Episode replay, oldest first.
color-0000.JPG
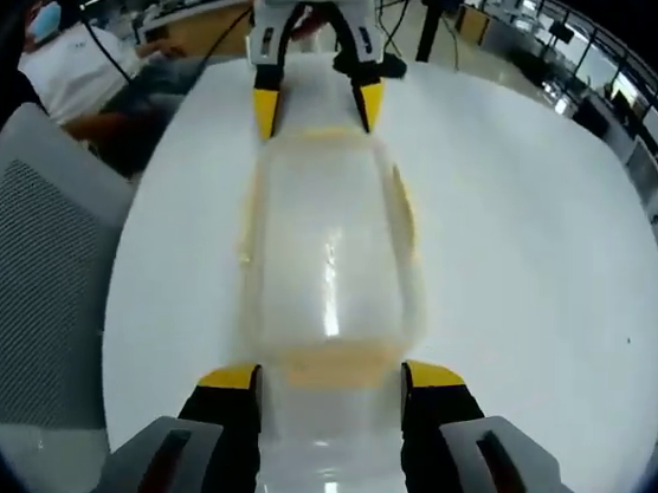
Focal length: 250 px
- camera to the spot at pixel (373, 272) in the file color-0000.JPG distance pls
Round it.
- I'd say 16 cm.
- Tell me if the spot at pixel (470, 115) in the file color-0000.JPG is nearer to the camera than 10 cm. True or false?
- False
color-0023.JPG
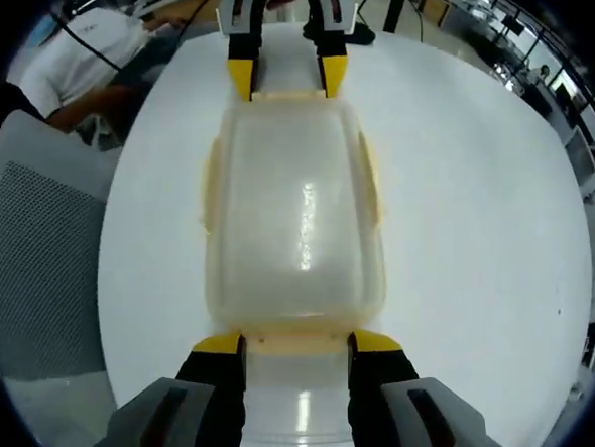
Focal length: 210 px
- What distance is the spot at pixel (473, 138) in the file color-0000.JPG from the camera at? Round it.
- Estimated at 24 cm.
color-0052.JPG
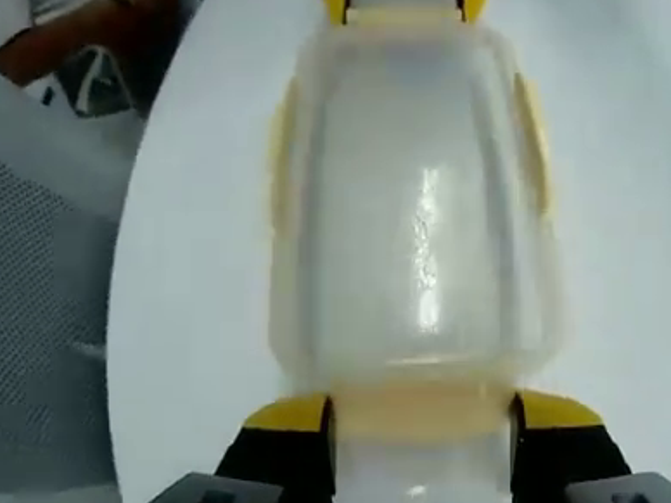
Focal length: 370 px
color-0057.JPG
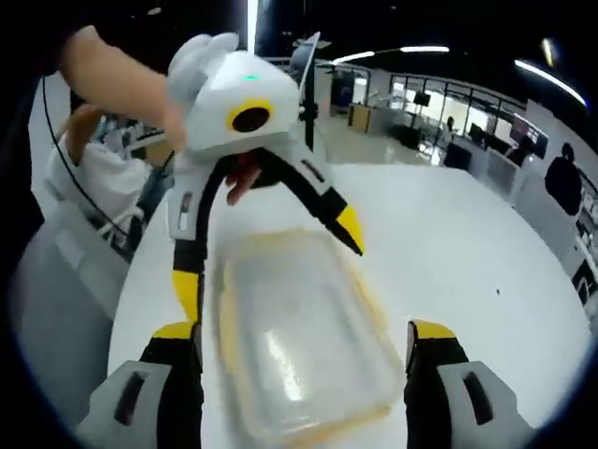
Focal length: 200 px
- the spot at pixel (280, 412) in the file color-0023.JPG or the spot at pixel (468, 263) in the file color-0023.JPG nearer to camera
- The spot at pixel (280, 412) in the file color-0023.JPG is closest.
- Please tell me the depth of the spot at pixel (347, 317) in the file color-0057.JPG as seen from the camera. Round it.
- It's roughly 21 cm from the lens.
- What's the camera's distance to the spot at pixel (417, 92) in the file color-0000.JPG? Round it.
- It's about 27 cm away.
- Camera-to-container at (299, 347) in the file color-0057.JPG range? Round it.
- I'd estimate 18 cm.
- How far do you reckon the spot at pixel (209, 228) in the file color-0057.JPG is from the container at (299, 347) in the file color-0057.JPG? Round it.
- About 25 cm.
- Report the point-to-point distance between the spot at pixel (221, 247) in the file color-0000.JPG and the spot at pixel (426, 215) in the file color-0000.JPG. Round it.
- Around 15 cm, point to point.
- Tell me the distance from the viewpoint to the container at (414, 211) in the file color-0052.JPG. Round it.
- Maybe 16 cm.
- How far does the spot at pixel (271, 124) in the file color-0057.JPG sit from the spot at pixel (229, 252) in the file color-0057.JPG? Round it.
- Just about 22 cm.
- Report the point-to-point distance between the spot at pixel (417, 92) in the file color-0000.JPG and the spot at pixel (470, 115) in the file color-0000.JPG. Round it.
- About 8 cm.
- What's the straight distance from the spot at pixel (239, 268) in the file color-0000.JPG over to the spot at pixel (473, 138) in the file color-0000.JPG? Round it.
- Roughly 28 cm.
